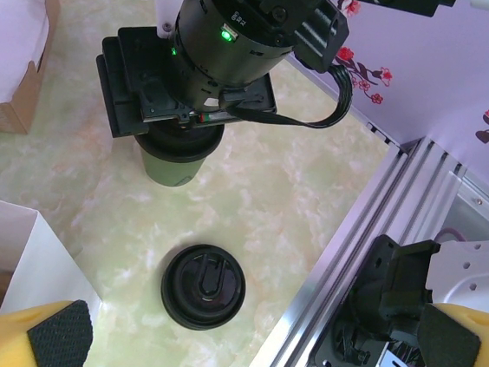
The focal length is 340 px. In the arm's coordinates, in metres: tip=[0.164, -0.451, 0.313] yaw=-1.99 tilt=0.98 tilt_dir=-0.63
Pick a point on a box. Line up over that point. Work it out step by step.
Box: at (11, 117)
Spot straight below the gripper: (169, 334)
Error right in the image ~ -0.189 m
Error up in the image ~ 0.204 m
Image right, in the arm's axes = (cos(yaw), sin(yaw)) = (cos(-1.99), sin(-1.99)) = (-0.407, -0.913)
Image up, in the arm's axes = (-sin(yaw), cos(yaw)) = (0.913, -0.407)
Move = error right * image right + error up * image up = -0.189 * (-0.407, -0.913) + 0.204 * (0.913, -0.407) = (0.263, 0.090) m
Goal = tip + move = (0.164, -0.451) + (0.263, 0.090) = (0.427, -0.361) m
Distance to move = sqrt(0.263**2 + 0.090**2) = 0.278 m
Lined up to begin with (within 0.02 m)? 0.278 >= 0.02, so no
